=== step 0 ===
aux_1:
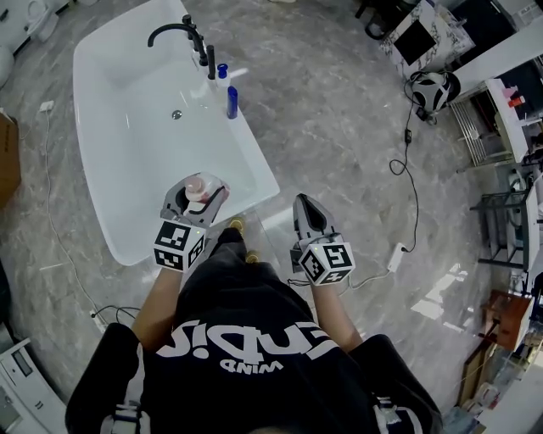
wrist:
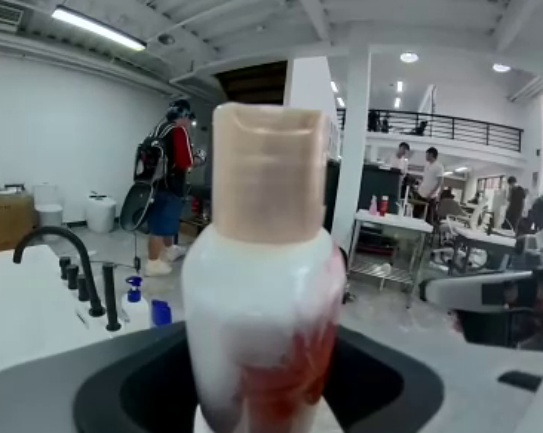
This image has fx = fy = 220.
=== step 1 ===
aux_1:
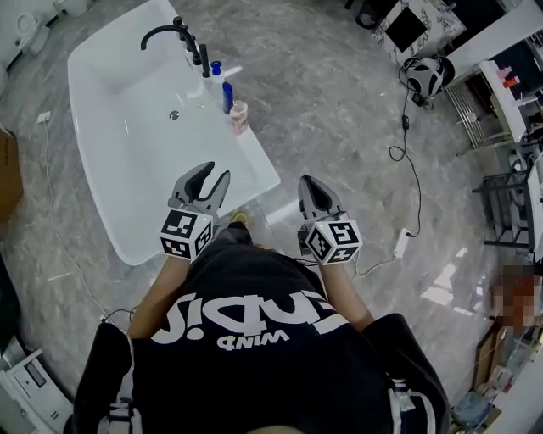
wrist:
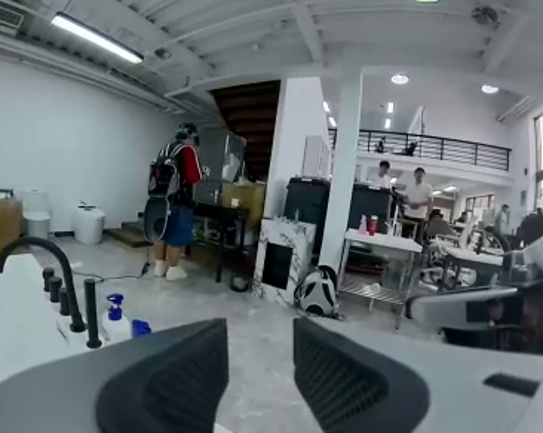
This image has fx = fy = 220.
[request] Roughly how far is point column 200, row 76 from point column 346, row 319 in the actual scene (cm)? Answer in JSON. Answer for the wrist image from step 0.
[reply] {"result_cm": 401}
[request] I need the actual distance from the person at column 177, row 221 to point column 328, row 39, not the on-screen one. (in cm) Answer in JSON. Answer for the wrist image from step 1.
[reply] {"result_cm": 265}
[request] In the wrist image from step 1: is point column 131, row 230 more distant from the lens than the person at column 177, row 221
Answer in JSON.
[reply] {"result": true}
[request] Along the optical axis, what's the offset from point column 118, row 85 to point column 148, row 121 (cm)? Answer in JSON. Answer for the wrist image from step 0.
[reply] {"result_cm": 77}
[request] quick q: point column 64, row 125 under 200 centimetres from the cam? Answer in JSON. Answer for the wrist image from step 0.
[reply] {"result": false}
